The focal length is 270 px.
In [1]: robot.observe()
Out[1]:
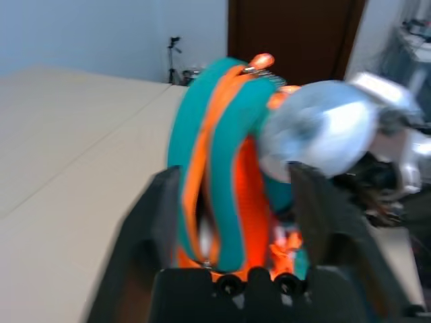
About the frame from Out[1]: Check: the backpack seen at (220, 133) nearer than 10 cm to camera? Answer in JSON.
{"value": false}
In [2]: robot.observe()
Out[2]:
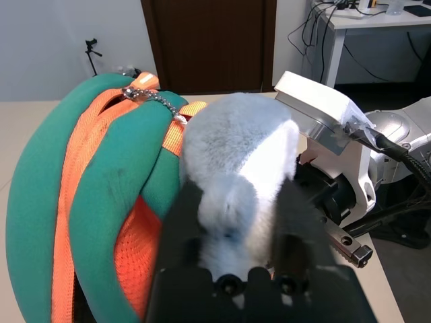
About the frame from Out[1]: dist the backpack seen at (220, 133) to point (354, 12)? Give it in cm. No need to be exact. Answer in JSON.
{"value_cm": 215}
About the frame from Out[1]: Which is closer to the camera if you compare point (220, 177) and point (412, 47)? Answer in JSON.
{"value": "point (220, 177)"}
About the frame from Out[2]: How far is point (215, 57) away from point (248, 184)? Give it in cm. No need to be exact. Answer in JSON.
{"value_cm": 227}
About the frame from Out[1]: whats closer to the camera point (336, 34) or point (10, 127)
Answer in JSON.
{"value": "point (10, 127)"}
